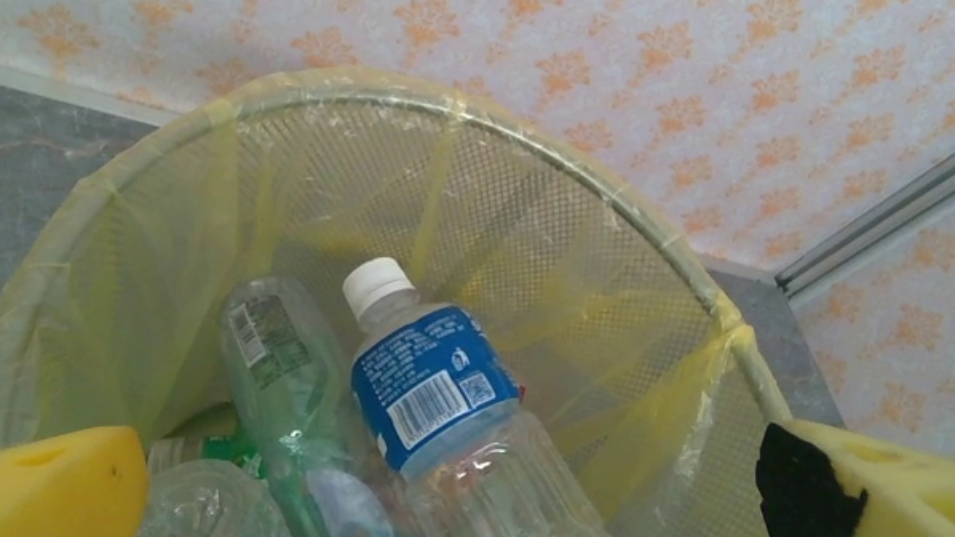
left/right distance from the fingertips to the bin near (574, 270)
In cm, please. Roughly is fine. 6 centimeters right
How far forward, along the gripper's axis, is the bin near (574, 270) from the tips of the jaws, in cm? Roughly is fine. 20 centimeters
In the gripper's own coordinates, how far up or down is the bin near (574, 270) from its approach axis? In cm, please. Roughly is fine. 8 centimeters down
